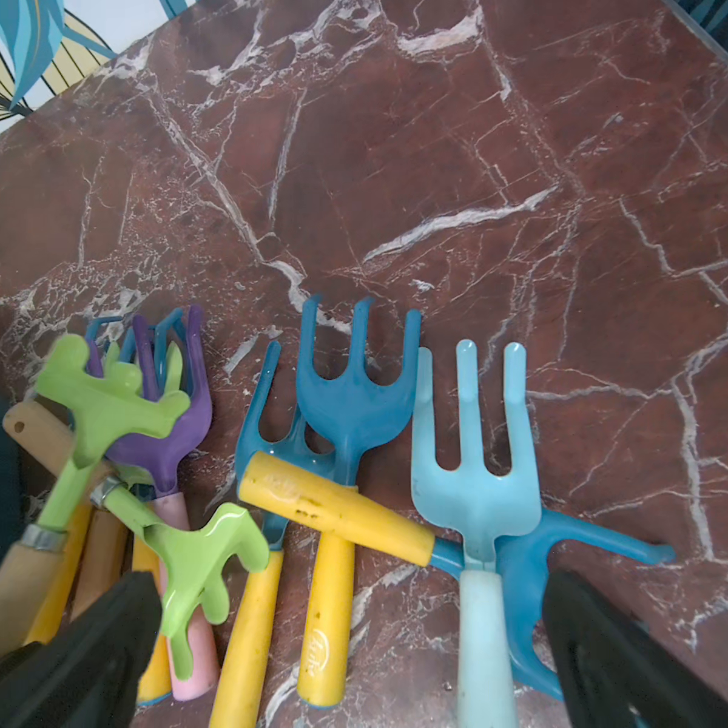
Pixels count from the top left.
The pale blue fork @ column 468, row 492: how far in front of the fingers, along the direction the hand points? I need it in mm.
Approximately 92 mm.
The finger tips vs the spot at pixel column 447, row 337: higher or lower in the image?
The finger tips are lower in the image.
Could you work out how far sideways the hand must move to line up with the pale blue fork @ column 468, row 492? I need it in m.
Looks like 0.059 m to the right.
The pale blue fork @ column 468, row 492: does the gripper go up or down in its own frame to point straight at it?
It's down.
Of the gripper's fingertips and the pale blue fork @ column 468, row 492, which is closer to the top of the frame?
The pale blue fork @ column 468, row 492 is nearer the top of the frame than the gripper's fingertips.
